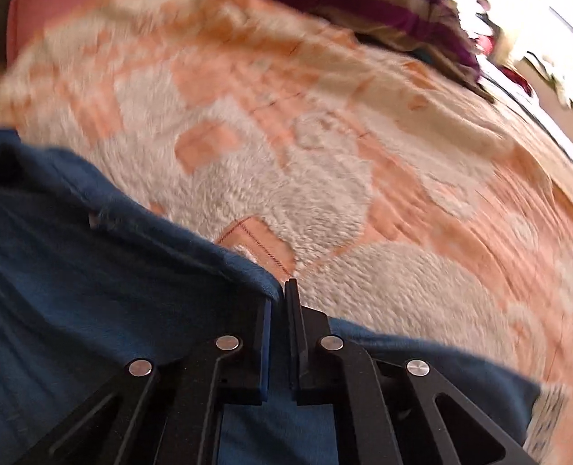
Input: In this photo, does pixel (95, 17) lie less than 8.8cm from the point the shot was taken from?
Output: no
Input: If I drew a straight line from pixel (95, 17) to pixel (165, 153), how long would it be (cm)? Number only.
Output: 24.9
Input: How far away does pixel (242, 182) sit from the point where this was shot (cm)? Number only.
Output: 19.0
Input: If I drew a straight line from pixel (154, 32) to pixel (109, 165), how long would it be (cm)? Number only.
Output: 23.7
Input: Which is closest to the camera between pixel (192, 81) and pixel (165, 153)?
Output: pixel (165, 153)
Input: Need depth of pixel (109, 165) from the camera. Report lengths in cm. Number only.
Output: 17.2
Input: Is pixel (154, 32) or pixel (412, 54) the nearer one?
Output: pixel (154, 32)
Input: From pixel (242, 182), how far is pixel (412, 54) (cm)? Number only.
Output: 52.4
